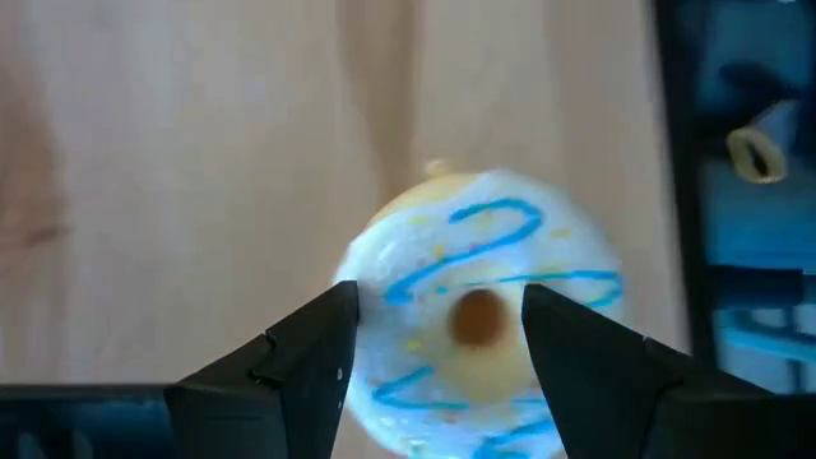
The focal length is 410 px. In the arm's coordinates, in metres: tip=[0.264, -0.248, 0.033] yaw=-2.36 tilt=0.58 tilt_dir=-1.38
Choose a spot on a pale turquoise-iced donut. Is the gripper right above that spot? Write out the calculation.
Pale turquoise-iced donut: at (482, 233)
Where the gripper would land: (445, 305)
Gap right in the image ~ 0.010 m
Gap up in the image ~ 0.020 m
Image right, in the arm's axes = (cos(yaw), sin(yaw)) = (cos(-2.36), sin(-2.36)) = (-0.710, -0.704)
Image up, in the arm's axes = (-sin(yaw), cos(yaw)) = (0.704, -0.710)
Move = gap right * image right + gap up * image up = 0.010 * (-0.710, -0.704) + 0.020 * (0.704, -0.710) = (0.007, -0.021) m
Goal = tip + move = (0.264, -0.248) + (0.007, -0.021) = (0.271, -0.269) m
Length of the move = sqrt(0.007**2 + (-0.021)**2) = 0.022 m
Lined up (within 0.02 m)? 0.022 >= 0.02, so no
